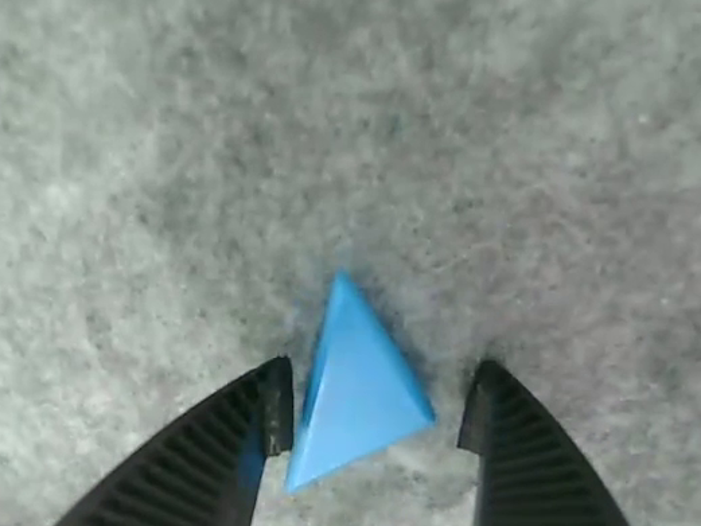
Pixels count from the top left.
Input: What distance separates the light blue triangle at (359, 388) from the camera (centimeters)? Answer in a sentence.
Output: In this image, the depth of the light blue triangle at (359, 388) is roughly 11 cm.
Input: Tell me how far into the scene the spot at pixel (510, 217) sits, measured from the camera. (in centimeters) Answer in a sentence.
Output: The spot at pixel (510, 217) is at a depth of 11 cm.
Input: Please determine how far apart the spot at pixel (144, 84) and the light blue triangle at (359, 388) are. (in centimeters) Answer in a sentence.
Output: The straight-line distance between the spot at pixel (144, 84) and the light blue triangle at (359, 388) is 7 cm.
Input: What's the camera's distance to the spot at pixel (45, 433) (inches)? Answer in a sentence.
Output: From where the picture was taken, the spot at pixel (45, 433) is about 5 in away.
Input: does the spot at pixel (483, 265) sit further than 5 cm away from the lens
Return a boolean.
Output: true
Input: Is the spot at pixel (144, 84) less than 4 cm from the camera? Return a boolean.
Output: false
